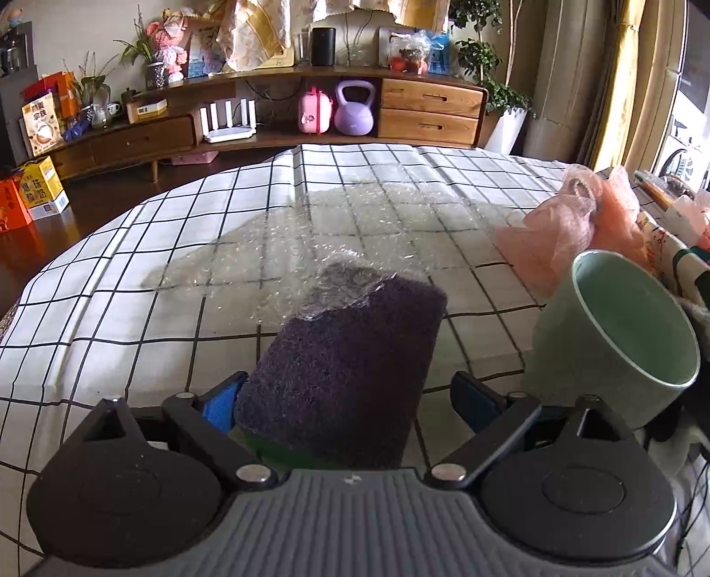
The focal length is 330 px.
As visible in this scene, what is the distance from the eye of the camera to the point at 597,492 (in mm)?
44

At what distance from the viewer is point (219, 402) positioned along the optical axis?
110mm

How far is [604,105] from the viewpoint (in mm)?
1093

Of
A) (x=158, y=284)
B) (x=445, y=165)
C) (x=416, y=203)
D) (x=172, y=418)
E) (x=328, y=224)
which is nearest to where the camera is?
(x=172, y=418)

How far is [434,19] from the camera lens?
116.7cm

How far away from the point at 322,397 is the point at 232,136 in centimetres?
159.4

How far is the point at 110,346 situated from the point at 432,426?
0.196 meters

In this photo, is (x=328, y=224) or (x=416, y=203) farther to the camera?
(x=416, y=203)

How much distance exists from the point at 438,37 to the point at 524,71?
520mm

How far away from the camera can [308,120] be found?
1.342m

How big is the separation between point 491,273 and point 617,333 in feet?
0.356

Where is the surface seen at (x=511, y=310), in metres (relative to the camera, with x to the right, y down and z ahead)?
(0.111, 0.010, 0.211)

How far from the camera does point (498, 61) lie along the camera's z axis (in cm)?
127.2

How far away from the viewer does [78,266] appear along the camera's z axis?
0.220 meters

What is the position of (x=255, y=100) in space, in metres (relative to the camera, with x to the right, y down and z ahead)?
(-0.498, -1.013, 1.464)

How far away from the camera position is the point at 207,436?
72 mm

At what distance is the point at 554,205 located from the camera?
189 mm

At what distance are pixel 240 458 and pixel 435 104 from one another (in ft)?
5.301

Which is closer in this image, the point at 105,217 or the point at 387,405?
the point at 387,405

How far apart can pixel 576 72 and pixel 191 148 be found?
196.4 centimetres

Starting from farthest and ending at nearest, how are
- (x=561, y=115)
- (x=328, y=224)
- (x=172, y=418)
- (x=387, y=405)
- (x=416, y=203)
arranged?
(x=561, y=115)
(x=416, y=203)
(x=328, y=224)
(x=387, y=405)
(x=172, y=418)

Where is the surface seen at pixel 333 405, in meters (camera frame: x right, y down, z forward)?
(-0.007, 0.044, 0.126)

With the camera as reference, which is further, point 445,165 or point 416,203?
point 445,165
